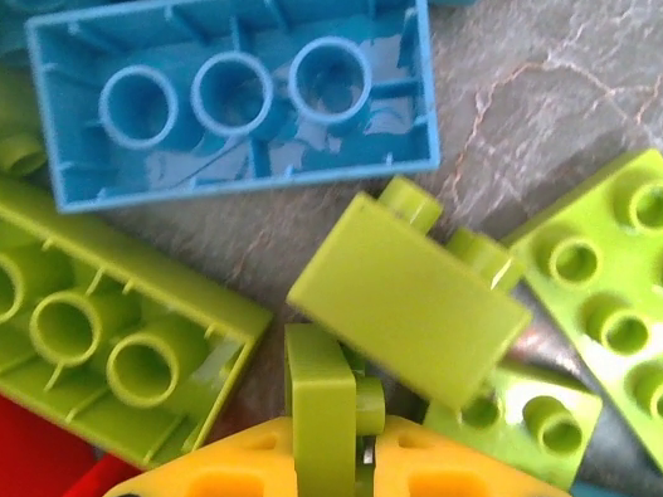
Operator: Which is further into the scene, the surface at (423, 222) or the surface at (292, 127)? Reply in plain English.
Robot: In this photo, of the surface at (423, 222) and the surface at (292, 127), the more distant one is the surface at (292, 127).
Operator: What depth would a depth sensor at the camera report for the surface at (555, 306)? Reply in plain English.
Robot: The distance between the lens and the surface at (555, 306) is 9.2 centimeters.
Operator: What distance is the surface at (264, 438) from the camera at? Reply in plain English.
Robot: The surface at (264, 438) has a depth from the camera of 8.0 centimeters.
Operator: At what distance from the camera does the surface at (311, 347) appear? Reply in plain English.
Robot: Judging by eye, the surface at (311, 347) is 8.6 centimeters from the camera.
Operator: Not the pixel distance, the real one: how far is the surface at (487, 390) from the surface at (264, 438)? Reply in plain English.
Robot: The distance from the surface at (487, 390) to the surface at (264, 438) is 4.4 centimeters.
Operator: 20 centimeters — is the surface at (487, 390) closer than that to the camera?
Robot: yes
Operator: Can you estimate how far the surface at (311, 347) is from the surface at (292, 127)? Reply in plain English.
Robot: The straight-line distance between the surface at (292, 127) and the surface at (311, 347) is 4.3 centimeters.
